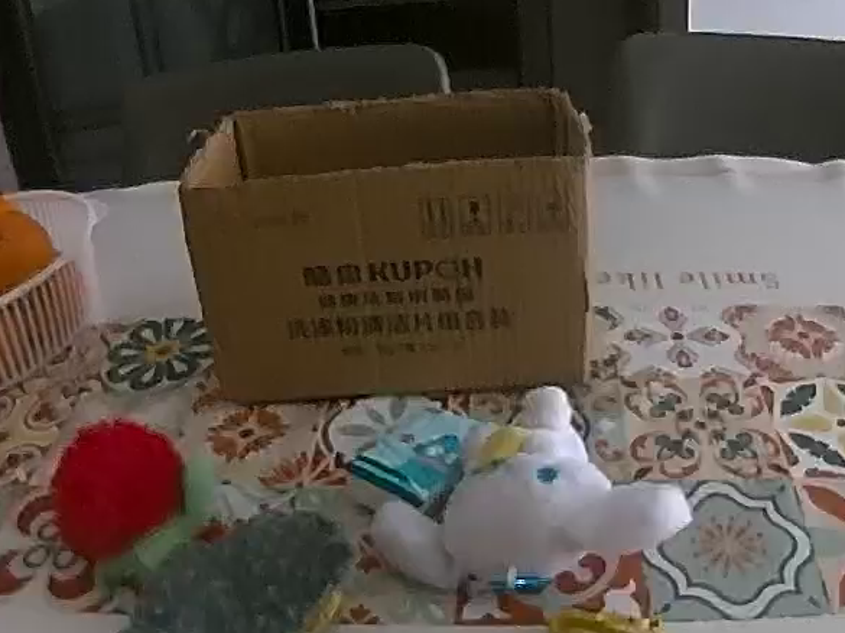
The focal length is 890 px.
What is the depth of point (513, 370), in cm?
55.2
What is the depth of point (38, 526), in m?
0.49
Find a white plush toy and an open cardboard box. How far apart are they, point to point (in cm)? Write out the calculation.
White plush toy: at (543, 510), depth ≈ 39.5 cm
Open cardboard box: at (392, 243), depth ≈ 49.5 cm
Difference in the image plane ≈ 16.0 cm
Depth difference = 49.5 - 39.5 = 10.0 cm
Total distance = sqrt(difference in the image plane^2 + depth difference^2) = sqrt(16.0^2 + 10.0^2) = 18.9 cm
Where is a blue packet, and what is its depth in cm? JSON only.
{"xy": [410, 460], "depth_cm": 47.6}
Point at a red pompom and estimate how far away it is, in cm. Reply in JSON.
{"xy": [110, 492], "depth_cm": 42.8}
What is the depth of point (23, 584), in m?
0.46
